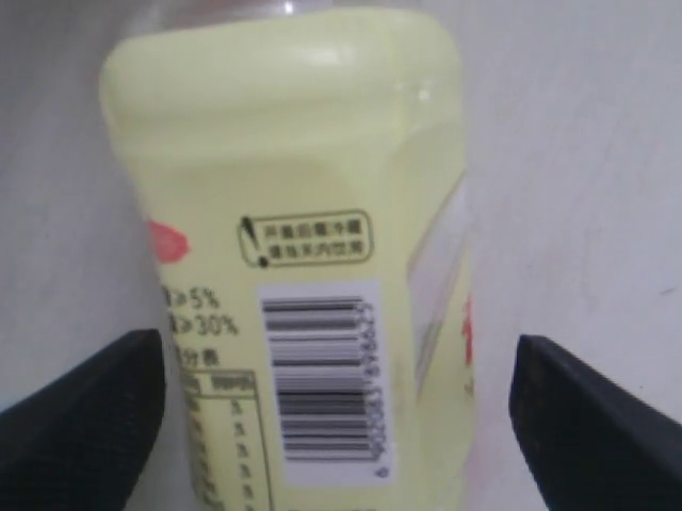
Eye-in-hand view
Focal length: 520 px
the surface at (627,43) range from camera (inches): 5.1
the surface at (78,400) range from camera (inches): 3.3
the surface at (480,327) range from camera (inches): 6.0
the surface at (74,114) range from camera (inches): 5.2
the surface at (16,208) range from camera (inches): 5.5
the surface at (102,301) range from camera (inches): 5.8
